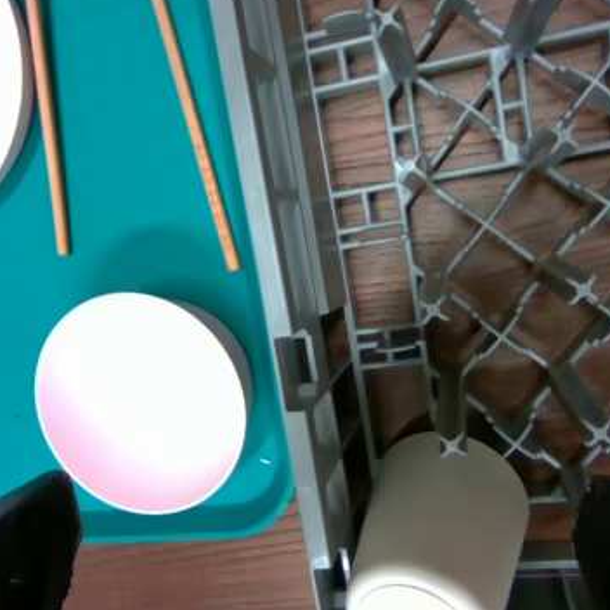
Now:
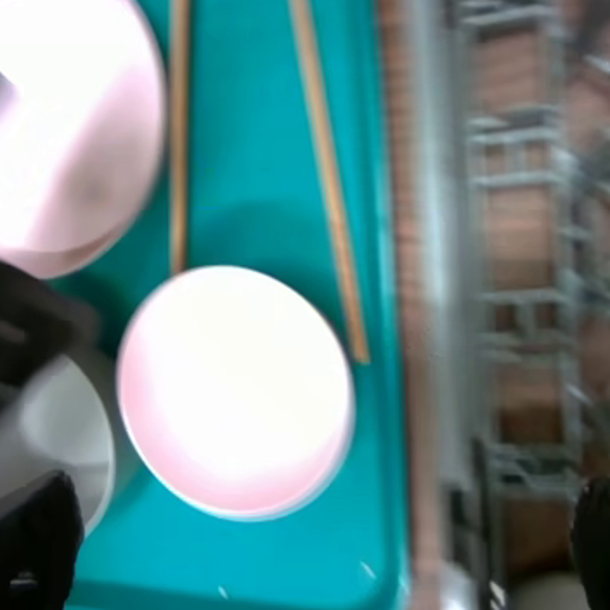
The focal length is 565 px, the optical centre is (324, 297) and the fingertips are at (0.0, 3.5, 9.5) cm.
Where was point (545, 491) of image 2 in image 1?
[403, 364]
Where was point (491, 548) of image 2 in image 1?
[361, 439]
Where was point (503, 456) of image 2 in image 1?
[363, 338]
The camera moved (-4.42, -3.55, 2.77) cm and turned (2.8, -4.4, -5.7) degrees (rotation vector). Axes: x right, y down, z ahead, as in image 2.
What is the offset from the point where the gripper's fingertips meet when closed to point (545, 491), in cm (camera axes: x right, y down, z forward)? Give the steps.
Same point in image 1: (403, 364)
Lens distortion: small
With the camera's turn undone = (403, 364) rotated by (-2.8, 4.4, 5.7) degrees = (440, 403)
Disparity in x = 440 − 545 = -105 px
Pixels from centre = 440 − 324 = 116 px
Depth = (focal length × move right − pixels from centre × move ahead) / disparity = (565 × (-4.42) − 116 × 2.77) / (-105) = (-2497.3 − 321.32) / (-105) = -2818.62 / (-105) = 26.8 cm
Right of the camera = (x − centre x) × depth / focal length = (545 − 324) × 26.8 / 565 = 10.5 cm
Down from the camera = (y − centre y) × depth / focal length = (491 − 297) × 26.8 / 565 = 9.2 cm
Offset = (right, down, depth) − fingertips = (10.5, 9.2, 26.8) − (0.0, 3.5, 9.5) = (10.5, 5.7, 17.3) cm
Between the fingers? no
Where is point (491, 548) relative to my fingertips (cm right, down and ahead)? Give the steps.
Same point in image 1: (361, 439)
Lens distortion: small
With the camera's turn undone = (361, 439) rotated by (-2.8, 4.4, 5.7) degrees = (390, 475)
Disparity in x = 390 − 491 = -101 px
Pixels from centre = 390 − 324 = 66 px
Depth = (focal length × move right − pixels from centre × move ahead) / disparity = (565 × (-4.42) − 66 × 2.77) / (-101) = (-2497.3 − 182.82) / (-101) = -2680.12 / (-101) = 26.5 cm
Right of the camera = (x − centre x) × depth / focal length = (491 − 324) × 26.5 / 565 = 7.8 cm
Down from the camera = (y − centre y) × depth / focal length = (548 − 297) × 26.5 / 565 = 11.8 cm
Offset = (right, down, depth) − fingertips = (7.8, 11.8, 26.5) − (0.0, 3.5, 9.5) = (7.8, 8.3, 17.0) cm
Between the fingers? no
